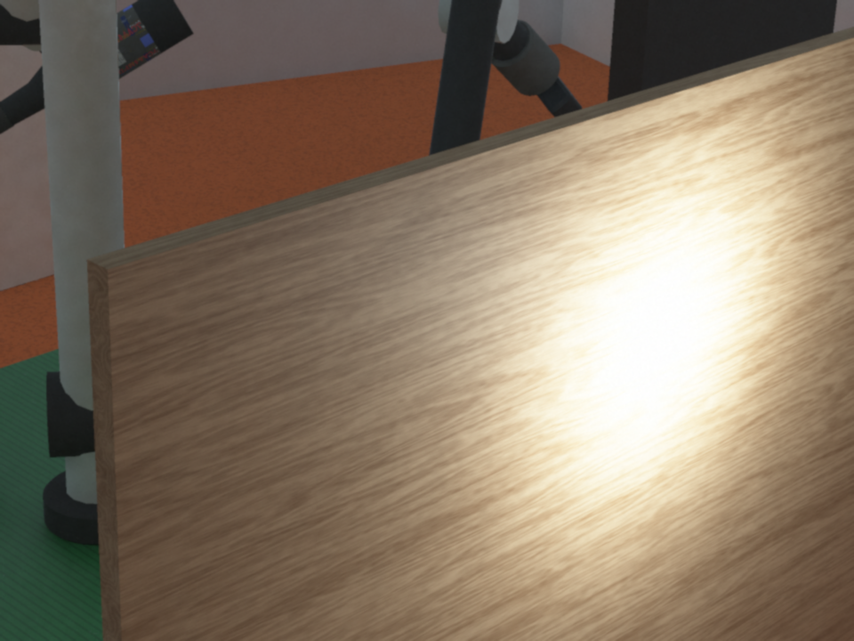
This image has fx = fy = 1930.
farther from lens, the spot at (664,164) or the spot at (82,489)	The spot at (82,489)
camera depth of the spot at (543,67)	216 centimeters
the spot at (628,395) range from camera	154 centimeters
